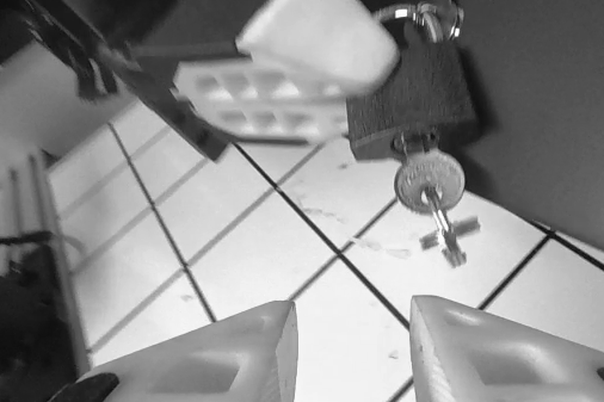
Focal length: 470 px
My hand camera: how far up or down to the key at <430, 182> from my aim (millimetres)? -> 16 millimeters up
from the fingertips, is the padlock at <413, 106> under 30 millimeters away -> Nope
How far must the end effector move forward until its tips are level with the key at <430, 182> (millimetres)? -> Around 28 millimeters
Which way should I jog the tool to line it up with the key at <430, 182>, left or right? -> Right
